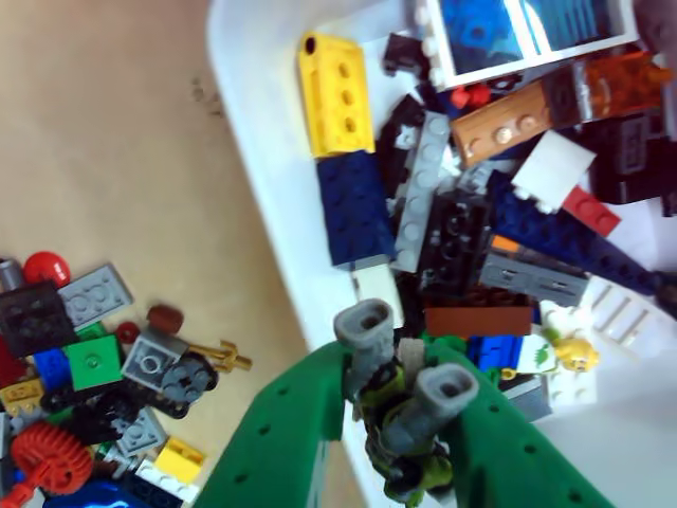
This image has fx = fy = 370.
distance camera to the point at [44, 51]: 6.9 in
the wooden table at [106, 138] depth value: 7.3 in
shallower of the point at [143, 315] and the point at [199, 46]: The point at [199, 46]
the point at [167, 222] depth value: 7.7 in
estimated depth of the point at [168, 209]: 7.6 in
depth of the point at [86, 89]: 7.1 in
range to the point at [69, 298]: 7.7 in
